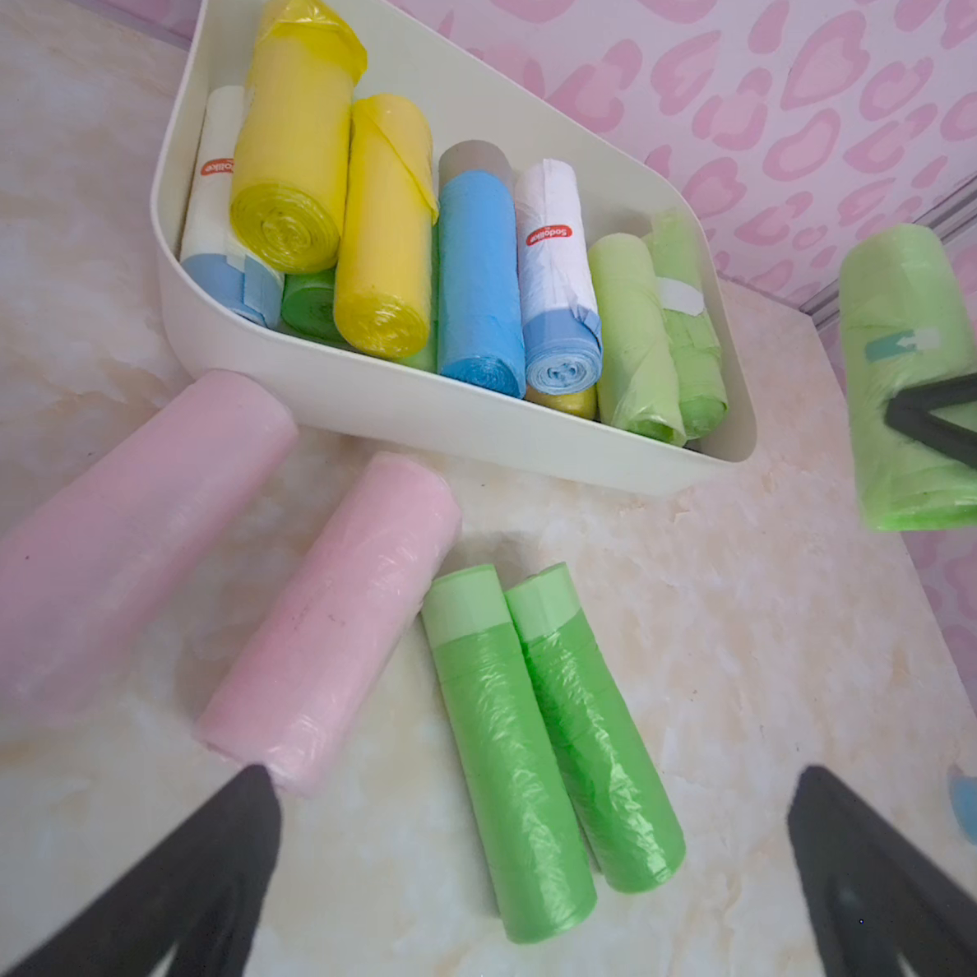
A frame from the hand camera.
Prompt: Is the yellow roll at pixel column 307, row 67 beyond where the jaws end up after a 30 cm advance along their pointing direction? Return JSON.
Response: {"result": false}

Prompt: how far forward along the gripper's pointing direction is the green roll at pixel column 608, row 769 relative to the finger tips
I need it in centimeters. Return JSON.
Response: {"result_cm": 11.5}

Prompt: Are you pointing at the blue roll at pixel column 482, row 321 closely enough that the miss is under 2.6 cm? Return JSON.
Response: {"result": false}

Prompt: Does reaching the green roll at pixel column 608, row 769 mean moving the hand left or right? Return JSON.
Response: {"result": "right"}

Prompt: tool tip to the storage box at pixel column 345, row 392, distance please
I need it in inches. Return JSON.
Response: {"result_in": 7.7}

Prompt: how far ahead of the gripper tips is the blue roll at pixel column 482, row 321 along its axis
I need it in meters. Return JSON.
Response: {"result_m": 0.210}

